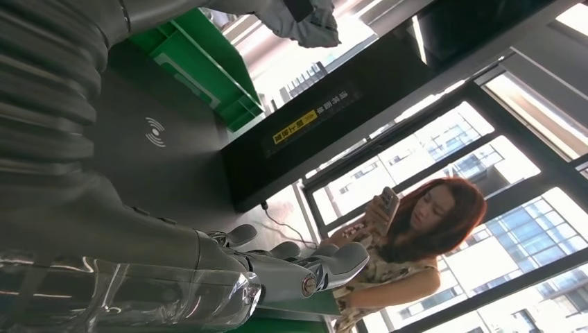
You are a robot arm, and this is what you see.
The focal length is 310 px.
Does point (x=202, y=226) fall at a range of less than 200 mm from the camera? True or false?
false

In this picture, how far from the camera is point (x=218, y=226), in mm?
512 mm

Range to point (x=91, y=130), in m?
0.375 m

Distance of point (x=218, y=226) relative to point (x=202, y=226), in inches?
1.8 in

